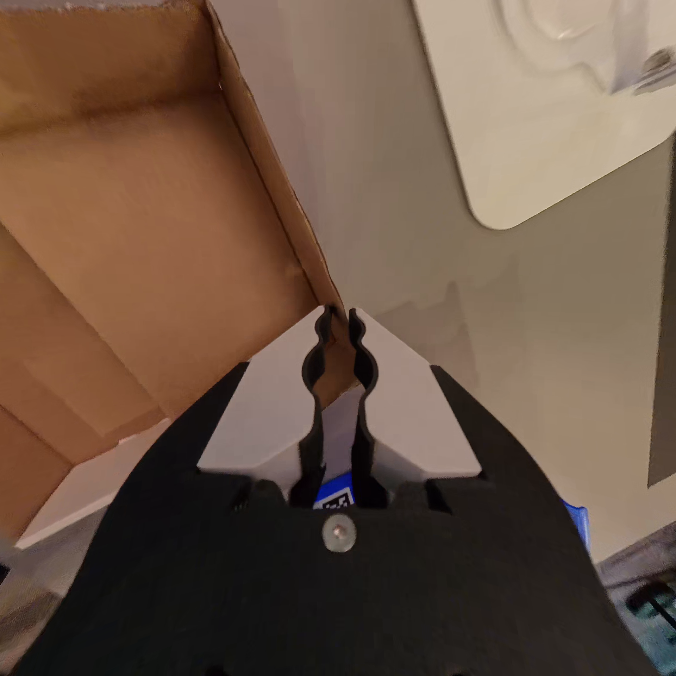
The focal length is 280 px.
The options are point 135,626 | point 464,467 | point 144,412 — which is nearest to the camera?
point 135,626

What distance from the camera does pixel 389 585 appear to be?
4.4cm

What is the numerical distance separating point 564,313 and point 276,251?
0.776 ft

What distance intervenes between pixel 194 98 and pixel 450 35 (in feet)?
0.45

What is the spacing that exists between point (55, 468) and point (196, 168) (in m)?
0.19

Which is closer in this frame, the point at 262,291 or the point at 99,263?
the point at 99,263

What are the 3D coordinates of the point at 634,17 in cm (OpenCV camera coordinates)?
(16.9, -18.3, 16.2)

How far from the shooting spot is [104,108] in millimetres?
112

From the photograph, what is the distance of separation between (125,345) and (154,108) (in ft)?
0.35

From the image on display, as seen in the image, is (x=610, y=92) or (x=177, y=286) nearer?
(x=177, y=286)

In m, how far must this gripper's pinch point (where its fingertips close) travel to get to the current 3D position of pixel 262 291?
0.05

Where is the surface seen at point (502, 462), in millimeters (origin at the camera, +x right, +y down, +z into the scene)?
(38, 29, 65)

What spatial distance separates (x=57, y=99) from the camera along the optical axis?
0.10 m

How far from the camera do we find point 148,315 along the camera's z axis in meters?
0.14

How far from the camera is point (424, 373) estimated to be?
0.09 metres

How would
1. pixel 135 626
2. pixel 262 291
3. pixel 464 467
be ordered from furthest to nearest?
1. pixel 262 291
2. pixel 464 467
3. pixel 135 626

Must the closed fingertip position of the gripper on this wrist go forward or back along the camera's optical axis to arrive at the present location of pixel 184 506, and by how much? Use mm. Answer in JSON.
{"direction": "back", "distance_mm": 96}

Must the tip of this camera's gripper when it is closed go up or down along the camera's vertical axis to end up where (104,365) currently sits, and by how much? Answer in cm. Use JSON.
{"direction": "down", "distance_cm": 3.1}

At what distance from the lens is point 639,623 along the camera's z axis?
7.937 ft

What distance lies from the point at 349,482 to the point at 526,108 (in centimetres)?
28.6

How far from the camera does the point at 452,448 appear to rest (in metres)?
0.07

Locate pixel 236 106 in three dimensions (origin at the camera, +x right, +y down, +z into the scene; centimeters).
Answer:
(-4.6, -10.4, 12.8)

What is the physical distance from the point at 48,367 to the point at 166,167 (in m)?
0.13

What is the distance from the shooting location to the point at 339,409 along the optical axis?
22.3cm

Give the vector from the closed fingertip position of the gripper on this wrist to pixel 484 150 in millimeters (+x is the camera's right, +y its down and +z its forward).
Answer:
(90, -101, 22)

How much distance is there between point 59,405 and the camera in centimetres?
16.7
